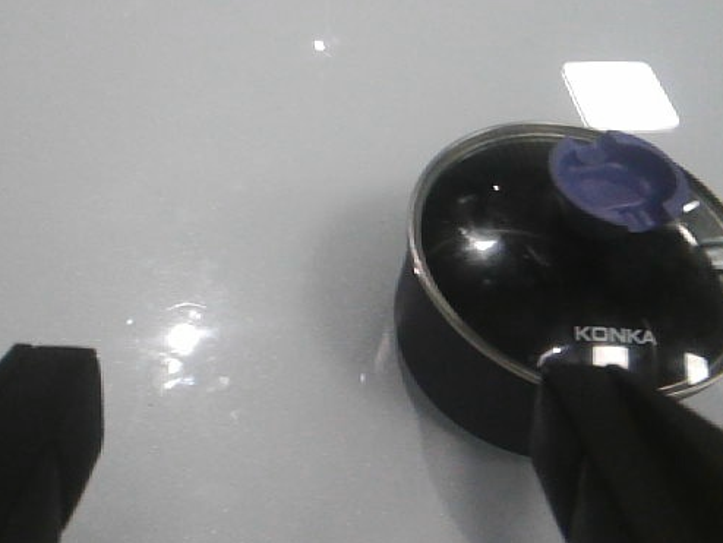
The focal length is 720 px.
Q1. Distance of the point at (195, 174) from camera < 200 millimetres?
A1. No.

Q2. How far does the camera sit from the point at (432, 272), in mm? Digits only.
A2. 338

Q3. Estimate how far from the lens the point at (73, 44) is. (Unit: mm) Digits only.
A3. 535

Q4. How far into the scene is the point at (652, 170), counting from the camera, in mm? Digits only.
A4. 333

